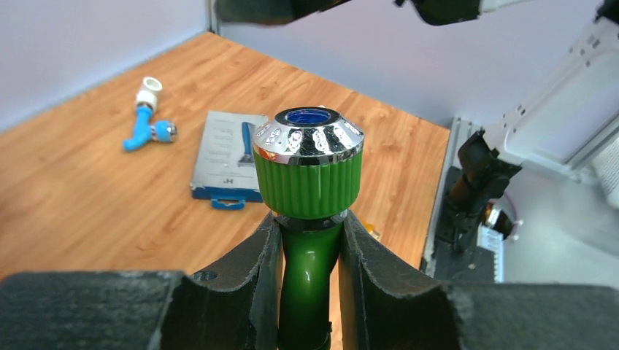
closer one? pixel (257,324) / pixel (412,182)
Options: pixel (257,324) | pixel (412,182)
pixel (257,324)

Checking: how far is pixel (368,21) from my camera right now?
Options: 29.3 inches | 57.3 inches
29.3 inches

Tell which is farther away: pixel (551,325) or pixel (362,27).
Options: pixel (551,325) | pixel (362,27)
pixel (362,27)

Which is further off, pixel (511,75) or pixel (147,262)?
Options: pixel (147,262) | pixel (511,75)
pixel (511,75)

